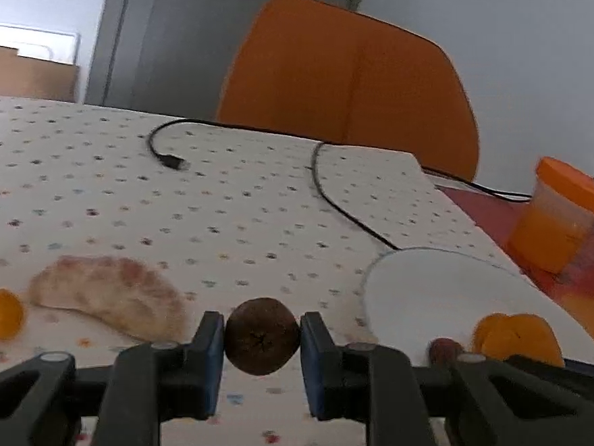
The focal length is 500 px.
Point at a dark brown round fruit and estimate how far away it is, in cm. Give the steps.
Location: (262, 335)
Opposite edges: (262, 297), (262, 376)
Span in the image = 376 - 297 = 79 px
True span ≈ 2.3 cm
Depth = focal length * true span / span in the image = 500 * 2.3 / 79 = 14.6 cm
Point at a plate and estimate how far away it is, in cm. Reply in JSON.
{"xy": [433, 288], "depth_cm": 34.8}
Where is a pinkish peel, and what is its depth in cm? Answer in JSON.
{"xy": [115, 298], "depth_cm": 26.0}
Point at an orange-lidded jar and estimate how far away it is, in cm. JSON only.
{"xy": [561, 213], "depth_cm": 48.3}
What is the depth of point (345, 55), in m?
0.807
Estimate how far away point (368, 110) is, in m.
0.841
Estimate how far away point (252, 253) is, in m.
0.360
